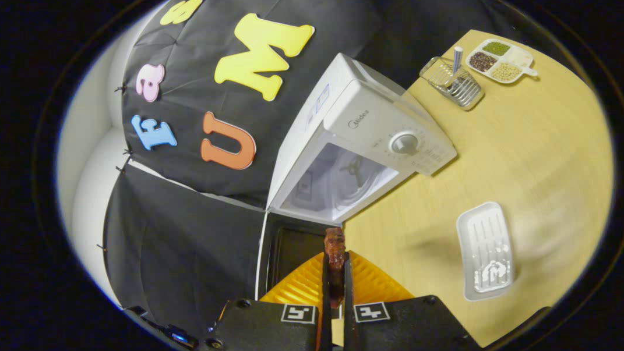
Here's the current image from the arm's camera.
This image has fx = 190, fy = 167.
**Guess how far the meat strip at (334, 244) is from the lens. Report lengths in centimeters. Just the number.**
13.2

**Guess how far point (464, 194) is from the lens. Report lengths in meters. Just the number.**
0.245

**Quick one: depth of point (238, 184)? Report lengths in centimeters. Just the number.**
105.8

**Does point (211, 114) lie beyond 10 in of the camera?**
Yes.

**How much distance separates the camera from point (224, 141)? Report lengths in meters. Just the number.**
0.823

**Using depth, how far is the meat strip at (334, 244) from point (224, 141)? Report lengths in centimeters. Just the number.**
85.5

